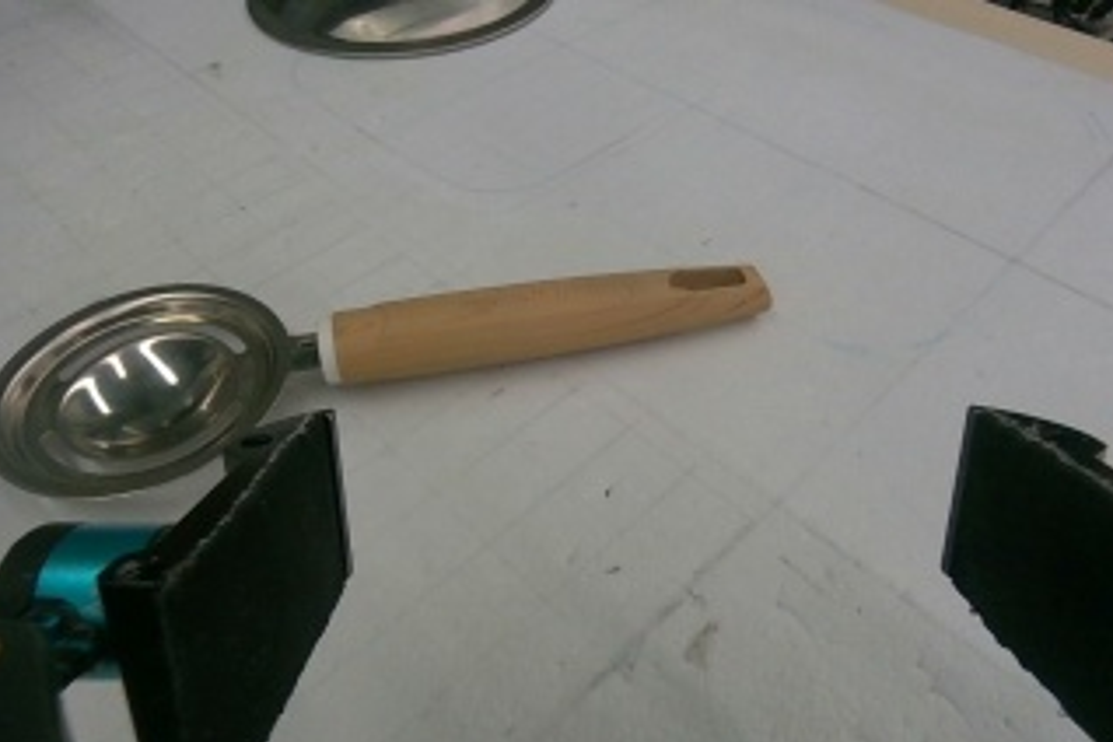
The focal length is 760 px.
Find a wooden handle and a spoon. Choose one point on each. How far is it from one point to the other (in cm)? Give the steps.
Wooden handle: pixel (502, 323), depth: about 19.7 cm
Spoon: pixel (148, 379), depth: about 19.7 cm
Offset across the image: about 9.3 cm
Depth offset = 19.7 - 19.7 = 0.0 cm
Straight-line distance = sqrt(offset across the image^2 + depth offset^2) = sqrt(9.3^2 + 0.0^2) = 9.3 cm
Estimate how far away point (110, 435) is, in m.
0.186
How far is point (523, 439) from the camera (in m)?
0.193
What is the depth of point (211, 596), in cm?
6.9
